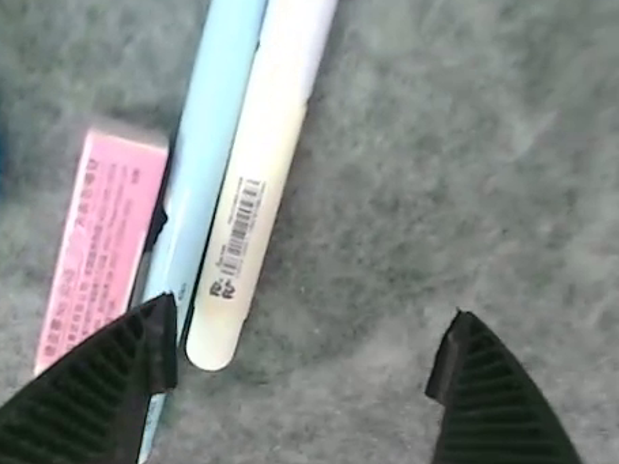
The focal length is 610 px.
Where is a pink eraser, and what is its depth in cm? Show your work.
Location: (97, 246)
Endpoints: (61, 245), (143, 264)
Apparent size = sqrt((143 - 61)**2 + (264 - 245)**2) = 84 px
Actual size ~ 1.7 cm
Depth = focal length * actual size / apparent size = 610 * 1.7 / 84 = 12.3 cm
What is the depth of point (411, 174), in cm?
13.5
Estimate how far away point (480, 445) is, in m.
0.090
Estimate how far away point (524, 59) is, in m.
0.128
